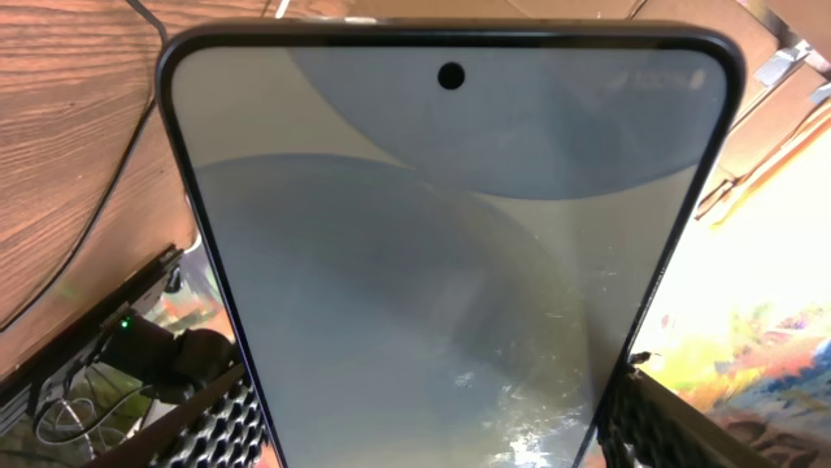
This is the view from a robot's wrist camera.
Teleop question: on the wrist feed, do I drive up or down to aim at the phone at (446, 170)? up
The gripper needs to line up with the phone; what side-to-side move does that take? 0.5 cm right
